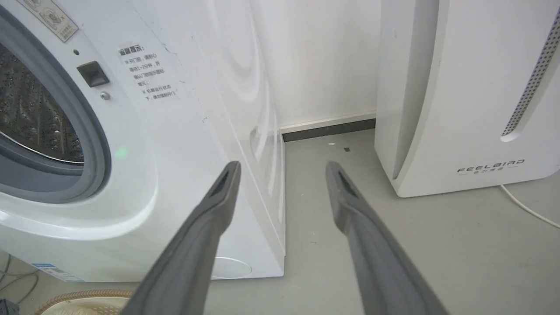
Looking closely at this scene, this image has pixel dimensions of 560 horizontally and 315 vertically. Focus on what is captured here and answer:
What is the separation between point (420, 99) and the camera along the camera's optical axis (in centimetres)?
39.7

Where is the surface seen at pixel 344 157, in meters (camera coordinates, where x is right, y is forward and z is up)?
(0.219, 0.717, -0.007)

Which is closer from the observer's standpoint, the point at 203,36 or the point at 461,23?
the point at 203,36

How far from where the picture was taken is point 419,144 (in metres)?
0.416

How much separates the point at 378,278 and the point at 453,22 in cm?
36.8

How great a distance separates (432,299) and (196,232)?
0.070 metres

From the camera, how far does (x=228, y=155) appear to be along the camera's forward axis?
0.815 ft

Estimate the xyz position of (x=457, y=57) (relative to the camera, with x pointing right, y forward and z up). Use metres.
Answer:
(0.261, 0.305, 0.144)

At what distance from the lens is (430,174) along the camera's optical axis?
1.565ft

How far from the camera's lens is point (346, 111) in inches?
29.75

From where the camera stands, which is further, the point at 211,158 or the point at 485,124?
the point at 485,124

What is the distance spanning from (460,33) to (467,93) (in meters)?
0.101

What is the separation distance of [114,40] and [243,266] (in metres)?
0.407

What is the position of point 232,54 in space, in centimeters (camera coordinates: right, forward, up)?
(-7.2, 33.3, 15.7)

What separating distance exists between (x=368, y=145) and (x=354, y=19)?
383 mm

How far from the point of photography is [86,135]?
0.246 m

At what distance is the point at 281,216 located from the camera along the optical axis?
534mm

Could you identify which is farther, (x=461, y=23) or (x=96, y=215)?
(x=96, y=215)

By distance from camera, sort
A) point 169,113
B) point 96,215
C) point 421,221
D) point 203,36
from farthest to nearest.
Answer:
point 421,221 > point 96,215 > point 203,36 > point 169,113

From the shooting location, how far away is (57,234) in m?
0.379

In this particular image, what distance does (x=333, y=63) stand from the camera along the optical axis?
0.655 metres

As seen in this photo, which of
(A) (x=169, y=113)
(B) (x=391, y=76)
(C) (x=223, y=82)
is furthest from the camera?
(B) (x=391, y=76)

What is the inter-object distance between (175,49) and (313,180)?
0.563m
